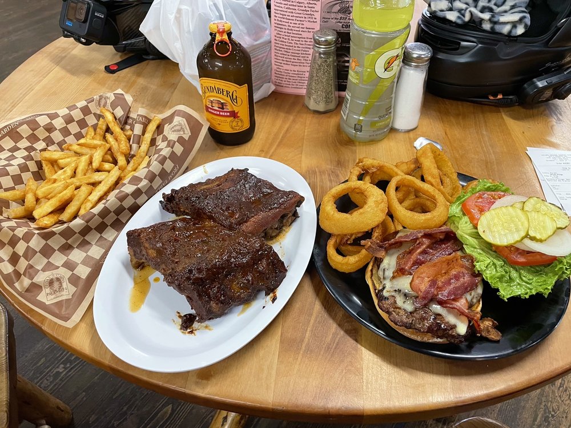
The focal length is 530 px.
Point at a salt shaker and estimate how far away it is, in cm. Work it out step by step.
Location: (411, 86)
Edge pixels: (402, 129), (419, 43)
Span in pixels = sqrt((419 - 402)^2 + (129 - 43)^2) = 88 px
Actual span: about 12.7 cm
Depth = focal length * actual span / span in pixels = 530 * 12.7 / 88 = 76.5 cm
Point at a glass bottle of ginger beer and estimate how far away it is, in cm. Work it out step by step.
Location: (226, 87)
Edge pixels: (218, 20), (234, 145)
Span in pixels = sqrt((234 - 218)^2 + (145 - 20)^2) = 126 px
Actual span: about 16.7 cm
Depth = focal length * actual span / span in pixels = 530 * 16.7 / 126 = 70.2 cm
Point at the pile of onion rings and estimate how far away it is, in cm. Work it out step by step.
Location: (387, 207)
Edge pixels: (327, 242), (450, 165)
Span in pixels = sqrt((450 - 327)^2 + (242 - 165)^2) = 145 px
Actual span: about 16.9 cm
Depth = focal length * actual span / span in pixels = 530 * 16.9 / 145 = 61.8 cm
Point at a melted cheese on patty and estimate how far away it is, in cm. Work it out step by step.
Location: (410, 295)
Edge pixels: (379, 267), (467, 319)
Span in pixels = sqrt((467 - 379)^2 + (319 - 267)^2) = 102 px
Actual span: about 10.2 cm
Depth = focal length * actual span / span in pixels = 530 * 10.2 / 102 = 53.0 cm
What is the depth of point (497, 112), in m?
0.85
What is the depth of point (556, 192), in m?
0.70
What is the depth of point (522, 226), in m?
0.52
